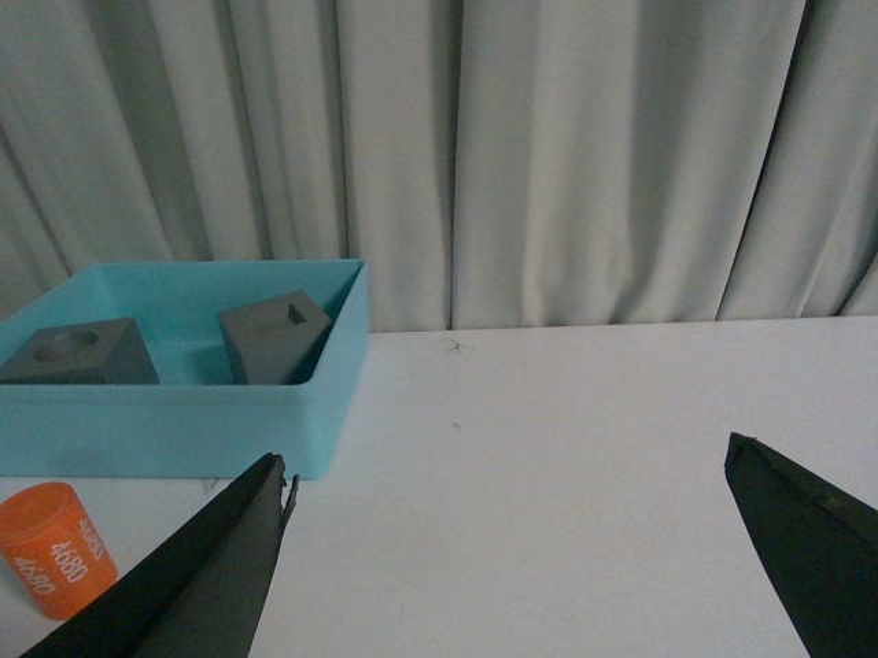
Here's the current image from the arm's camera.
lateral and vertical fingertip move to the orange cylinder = Left: 24.3 cm, down: 20.6 cm
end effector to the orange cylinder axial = 14.2 cm
